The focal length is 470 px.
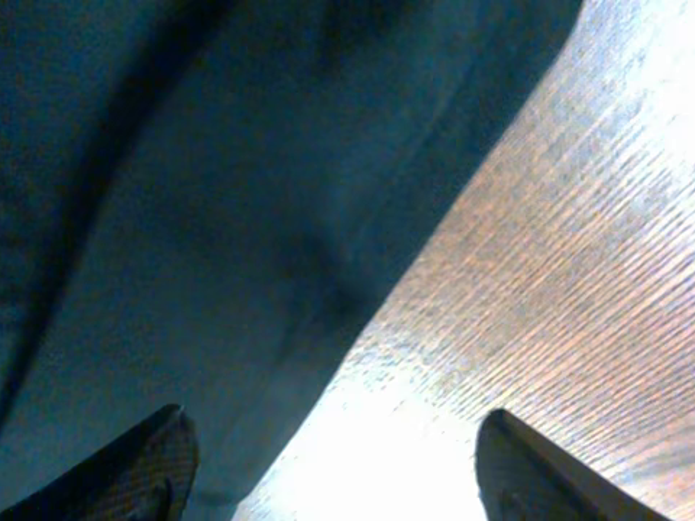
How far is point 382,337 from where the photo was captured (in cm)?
14.4

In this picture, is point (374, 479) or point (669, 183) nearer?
point (669, 183)

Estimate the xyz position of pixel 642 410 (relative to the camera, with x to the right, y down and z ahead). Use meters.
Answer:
(0.094, 0.048, 0.152)

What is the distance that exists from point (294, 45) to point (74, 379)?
135 mm

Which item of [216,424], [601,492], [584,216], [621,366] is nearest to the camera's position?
[601,492]

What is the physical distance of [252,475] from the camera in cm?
18.4

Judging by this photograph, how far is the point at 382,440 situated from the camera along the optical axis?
16.8 cm

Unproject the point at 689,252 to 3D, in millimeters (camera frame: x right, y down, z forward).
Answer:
(88, -2, 122)

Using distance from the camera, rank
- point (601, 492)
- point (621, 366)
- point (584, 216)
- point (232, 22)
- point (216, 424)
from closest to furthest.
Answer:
1. point (601, 492)
2. point (232, 22)
3. point (584, 216)
4. point (621, 366)
5. point (216, 424)

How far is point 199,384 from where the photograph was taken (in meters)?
0.16

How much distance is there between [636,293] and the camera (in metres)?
0.13

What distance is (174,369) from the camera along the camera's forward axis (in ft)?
0.51

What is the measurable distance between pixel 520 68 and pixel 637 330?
84 millimetres

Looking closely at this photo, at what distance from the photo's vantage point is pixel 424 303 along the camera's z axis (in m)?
0.14

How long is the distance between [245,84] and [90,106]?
3.8cm

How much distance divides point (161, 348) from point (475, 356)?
0.10 metres

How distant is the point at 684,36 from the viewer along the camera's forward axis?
3.82 inches

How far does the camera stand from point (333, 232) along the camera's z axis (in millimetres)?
125

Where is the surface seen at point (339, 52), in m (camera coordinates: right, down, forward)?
(-0.002, -0.045, 0.101)

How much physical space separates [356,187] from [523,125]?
0.136ft

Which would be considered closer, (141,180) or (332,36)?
(332,36)

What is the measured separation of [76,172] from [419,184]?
0.09 m

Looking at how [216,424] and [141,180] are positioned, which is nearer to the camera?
[141,180]
